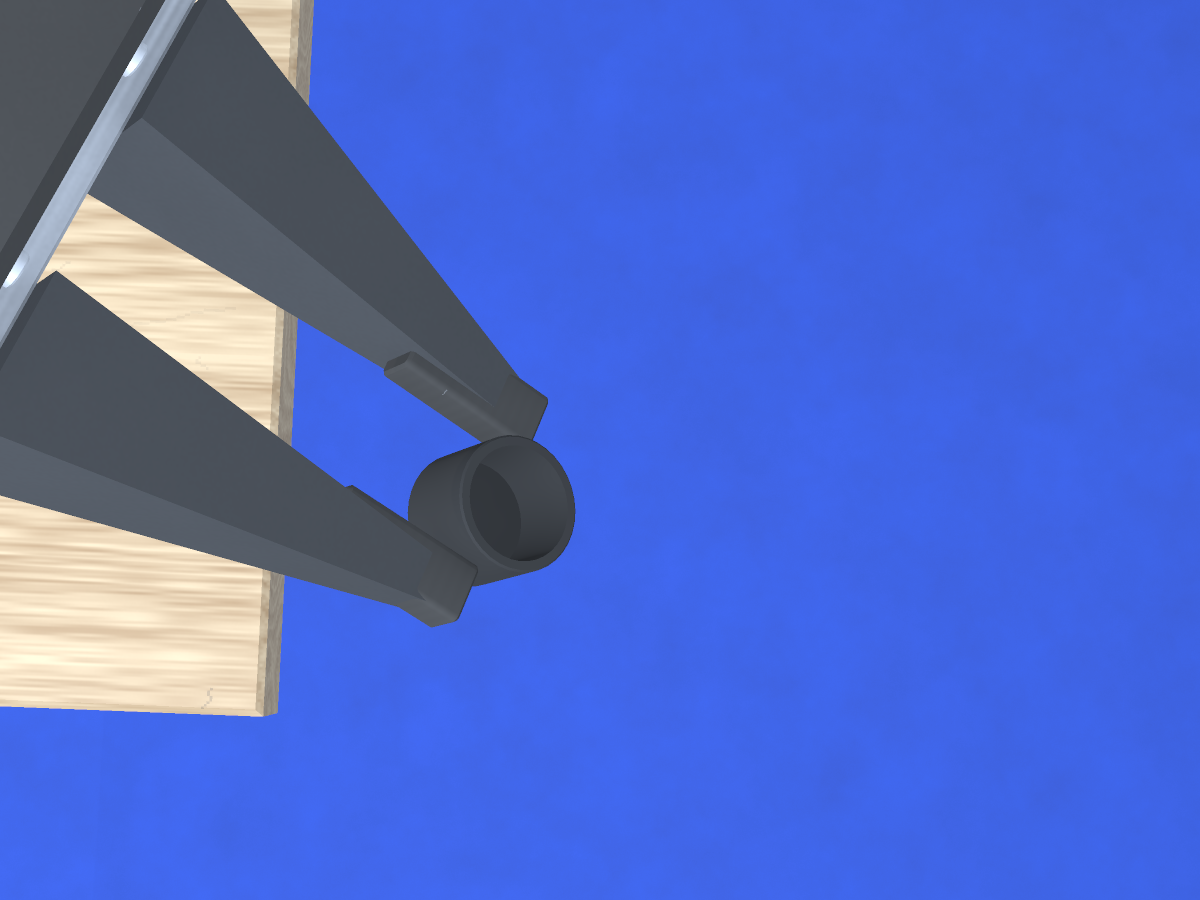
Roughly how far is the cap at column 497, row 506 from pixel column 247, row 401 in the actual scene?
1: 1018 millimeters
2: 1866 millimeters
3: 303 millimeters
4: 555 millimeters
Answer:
3
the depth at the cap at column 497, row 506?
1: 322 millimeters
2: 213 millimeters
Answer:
1
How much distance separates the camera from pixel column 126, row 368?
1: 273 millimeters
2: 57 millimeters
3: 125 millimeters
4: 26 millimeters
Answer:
1
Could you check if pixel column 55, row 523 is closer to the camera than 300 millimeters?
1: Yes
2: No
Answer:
2
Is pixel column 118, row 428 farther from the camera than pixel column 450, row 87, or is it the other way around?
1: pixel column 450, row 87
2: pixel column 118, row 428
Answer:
1
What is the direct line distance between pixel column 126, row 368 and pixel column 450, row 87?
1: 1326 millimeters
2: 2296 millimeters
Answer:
1
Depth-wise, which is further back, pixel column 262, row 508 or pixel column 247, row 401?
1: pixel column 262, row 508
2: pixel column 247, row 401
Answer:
2
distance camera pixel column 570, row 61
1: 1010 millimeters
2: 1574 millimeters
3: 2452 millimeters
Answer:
2
